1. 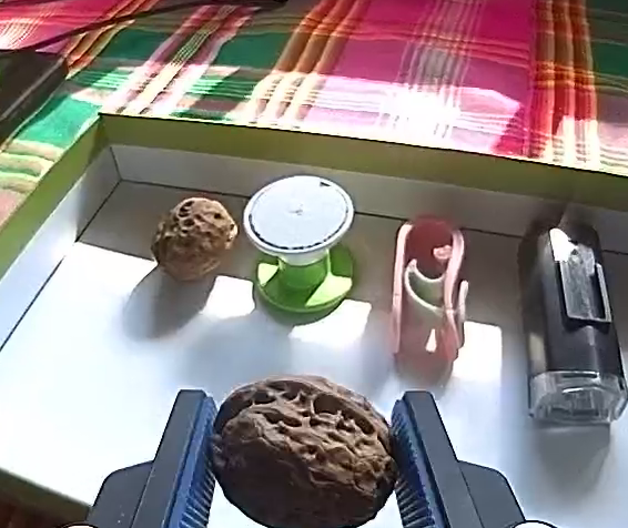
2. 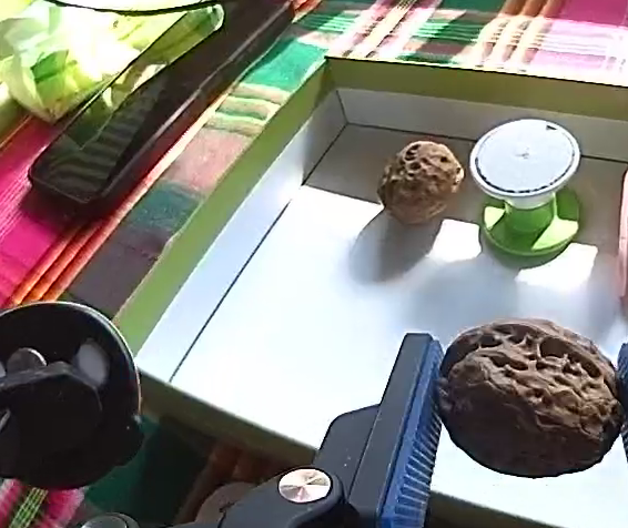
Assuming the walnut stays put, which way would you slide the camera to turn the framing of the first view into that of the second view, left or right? left
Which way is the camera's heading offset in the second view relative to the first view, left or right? left
